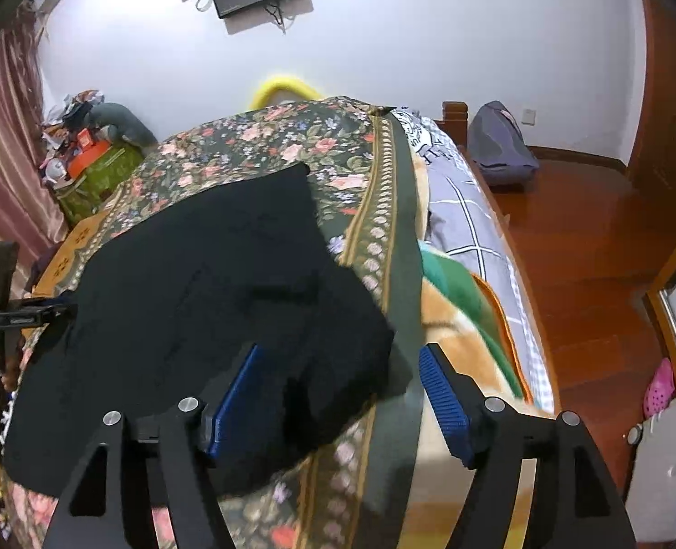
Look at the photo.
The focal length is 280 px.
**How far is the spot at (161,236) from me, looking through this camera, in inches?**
10.8 in.

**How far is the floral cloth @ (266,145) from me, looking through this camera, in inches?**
21.4 in.

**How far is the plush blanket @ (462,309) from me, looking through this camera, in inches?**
8.2 in.

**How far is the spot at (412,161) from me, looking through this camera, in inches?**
15.3 in.

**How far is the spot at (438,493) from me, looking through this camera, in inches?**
4.5 in.

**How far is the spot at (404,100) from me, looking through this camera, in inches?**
46.0 in.

